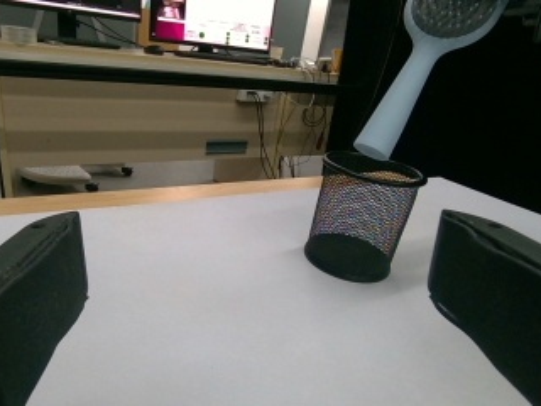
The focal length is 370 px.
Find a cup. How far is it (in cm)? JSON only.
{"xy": [369, 186], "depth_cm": 29.8}
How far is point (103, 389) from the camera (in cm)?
20.2
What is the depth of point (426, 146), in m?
1.205
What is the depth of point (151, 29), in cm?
164.1
